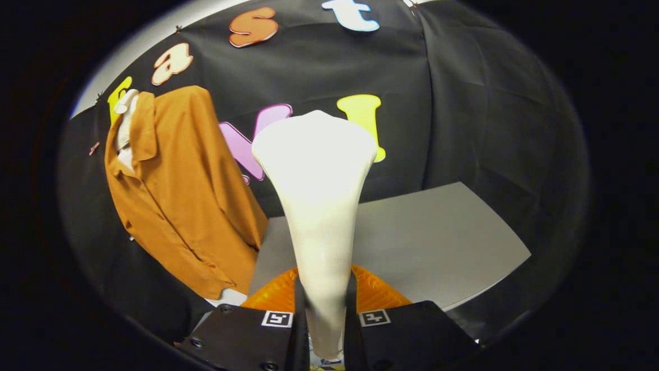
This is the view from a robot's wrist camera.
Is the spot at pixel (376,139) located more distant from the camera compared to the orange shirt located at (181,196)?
yes

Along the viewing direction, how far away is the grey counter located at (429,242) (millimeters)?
287 millimeters.

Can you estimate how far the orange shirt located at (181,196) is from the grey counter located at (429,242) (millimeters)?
I get 464 millimeters.

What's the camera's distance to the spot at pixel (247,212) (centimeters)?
Maybe 31.7 centimeters.

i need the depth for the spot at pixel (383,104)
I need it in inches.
Roughly 23.8 inches from the viewpoint.

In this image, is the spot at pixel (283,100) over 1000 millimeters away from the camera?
no

